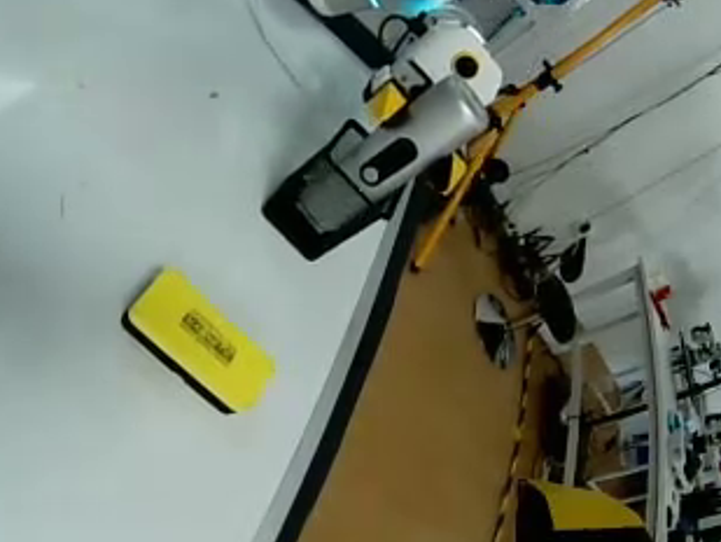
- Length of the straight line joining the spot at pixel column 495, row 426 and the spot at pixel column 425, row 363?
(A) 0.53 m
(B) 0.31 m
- A
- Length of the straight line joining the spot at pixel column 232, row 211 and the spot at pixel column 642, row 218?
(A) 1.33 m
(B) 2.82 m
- B
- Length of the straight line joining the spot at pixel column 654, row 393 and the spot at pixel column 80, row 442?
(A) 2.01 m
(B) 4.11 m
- A
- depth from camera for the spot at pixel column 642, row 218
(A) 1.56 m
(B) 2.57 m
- B
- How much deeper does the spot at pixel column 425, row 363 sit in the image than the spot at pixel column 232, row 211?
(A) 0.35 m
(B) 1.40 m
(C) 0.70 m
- B
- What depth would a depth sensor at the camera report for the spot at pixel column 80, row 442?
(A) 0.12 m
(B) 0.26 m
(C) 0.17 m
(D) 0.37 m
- B
